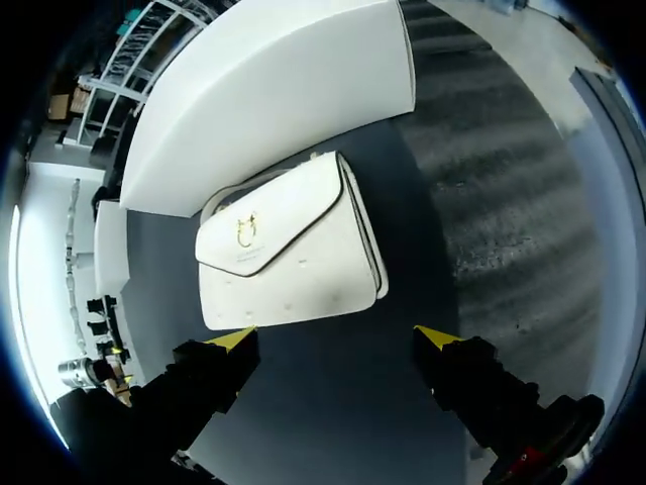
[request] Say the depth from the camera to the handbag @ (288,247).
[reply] 0.166 meters.
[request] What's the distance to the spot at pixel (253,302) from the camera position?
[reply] 0.177 meters.
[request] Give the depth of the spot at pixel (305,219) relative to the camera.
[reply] 0.158 meters.
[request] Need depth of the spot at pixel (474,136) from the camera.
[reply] 0.162 meters.
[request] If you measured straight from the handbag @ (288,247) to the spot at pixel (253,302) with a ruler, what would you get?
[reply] 0.062 meters.
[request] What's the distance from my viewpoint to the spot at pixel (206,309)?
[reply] 0.204 meters.
